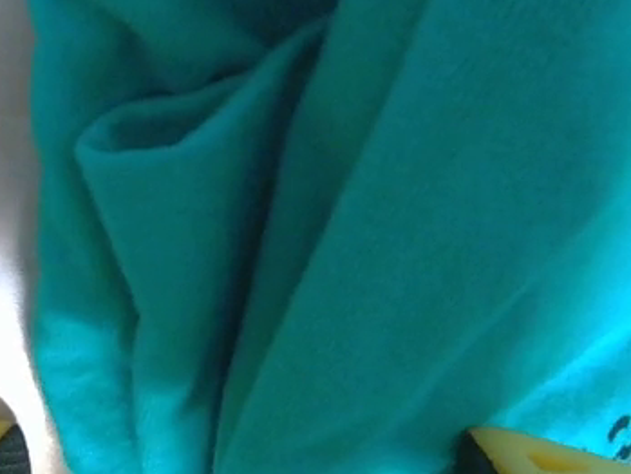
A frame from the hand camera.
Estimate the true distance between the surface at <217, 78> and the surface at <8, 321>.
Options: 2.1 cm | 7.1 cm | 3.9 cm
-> 3.9 cm
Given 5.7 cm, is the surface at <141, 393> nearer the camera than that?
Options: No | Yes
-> No
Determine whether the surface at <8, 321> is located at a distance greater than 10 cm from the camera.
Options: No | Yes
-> No
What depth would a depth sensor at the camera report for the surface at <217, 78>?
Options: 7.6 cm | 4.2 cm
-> 7.6 cm
